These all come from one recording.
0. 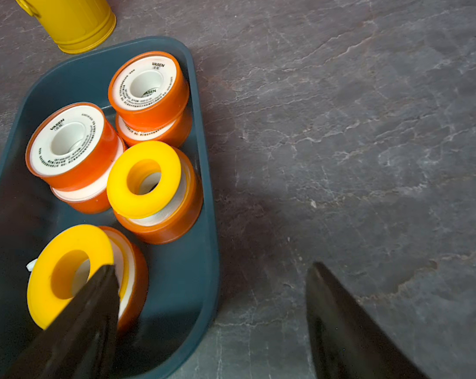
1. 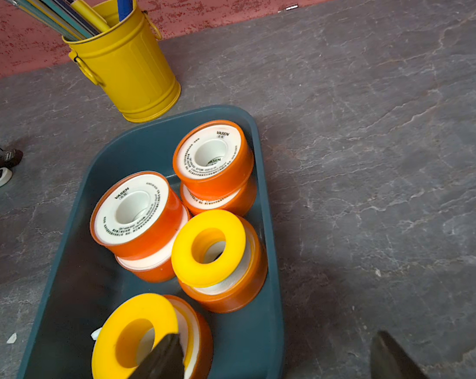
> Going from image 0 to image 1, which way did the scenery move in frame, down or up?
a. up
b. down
b. down
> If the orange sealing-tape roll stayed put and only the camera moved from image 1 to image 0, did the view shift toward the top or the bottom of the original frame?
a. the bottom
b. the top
a. the bottom
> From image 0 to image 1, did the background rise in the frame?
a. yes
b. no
b. no
